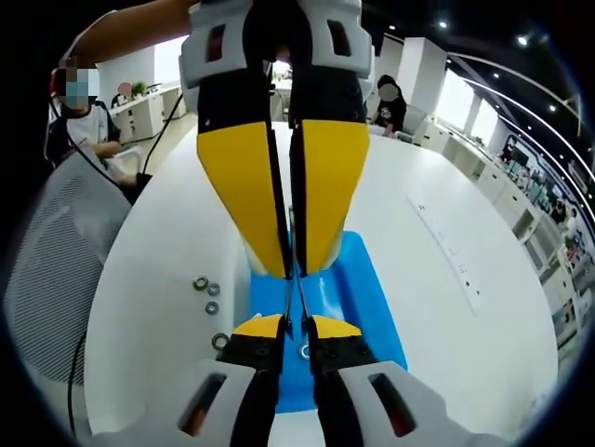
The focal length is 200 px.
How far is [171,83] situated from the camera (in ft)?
8.635

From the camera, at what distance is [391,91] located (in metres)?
1.514

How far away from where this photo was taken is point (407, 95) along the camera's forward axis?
2.810 m

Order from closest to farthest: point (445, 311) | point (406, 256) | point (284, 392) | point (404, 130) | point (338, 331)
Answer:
point (338, 331)
point (284, 392)
point (445, 311)
point (406, 256)
point (404, 130)

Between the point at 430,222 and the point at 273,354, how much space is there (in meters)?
0.407

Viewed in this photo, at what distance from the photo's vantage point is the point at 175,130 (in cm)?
248.6

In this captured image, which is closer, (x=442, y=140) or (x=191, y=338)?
(x=191, y=338)

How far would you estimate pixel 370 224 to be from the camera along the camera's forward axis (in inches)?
12.37

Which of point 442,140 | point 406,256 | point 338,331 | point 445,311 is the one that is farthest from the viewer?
point 442,140

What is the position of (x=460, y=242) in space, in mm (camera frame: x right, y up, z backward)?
(348, -32, -319)

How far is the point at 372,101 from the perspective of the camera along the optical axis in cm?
190.4

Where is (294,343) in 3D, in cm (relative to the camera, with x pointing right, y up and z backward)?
(-0.5, -11.4, -17.2)

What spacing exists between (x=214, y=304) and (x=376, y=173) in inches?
17.64

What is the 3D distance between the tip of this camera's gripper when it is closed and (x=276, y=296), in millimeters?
87

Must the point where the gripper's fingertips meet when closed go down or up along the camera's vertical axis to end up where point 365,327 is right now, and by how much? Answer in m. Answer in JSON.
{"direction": "down", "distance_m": 0.042}

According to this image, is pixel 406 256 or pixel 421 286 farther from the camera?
pixel 406 256

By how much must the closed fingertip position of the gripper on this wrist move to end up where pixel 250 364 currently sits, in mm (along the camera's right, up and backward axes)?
(-23, 10, 65)

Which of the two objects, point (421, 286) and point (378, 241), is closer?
point (421, 286)

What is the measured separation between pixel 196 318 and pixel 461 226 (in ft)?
1.800

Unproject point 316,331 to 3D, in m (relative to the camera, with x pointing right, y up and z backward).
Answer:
(0.008, -0.050, -0.086)

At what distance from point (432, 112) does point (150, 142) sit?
5.327 meters

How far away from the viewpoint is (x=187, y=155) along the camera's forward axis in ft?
1.353

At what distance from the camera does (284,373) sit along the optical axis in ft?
0.486

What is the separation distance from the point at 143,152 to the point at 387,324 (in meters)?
3.083

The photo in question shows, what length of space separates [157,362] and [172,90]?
4.203 meters

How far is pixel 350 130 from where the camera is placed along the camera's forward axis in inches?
2.03

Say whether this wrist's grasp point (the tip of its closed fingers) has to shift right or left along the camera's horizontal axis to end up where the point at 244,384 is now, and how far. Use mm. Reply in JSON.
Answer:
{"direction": "left", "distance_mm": 22}
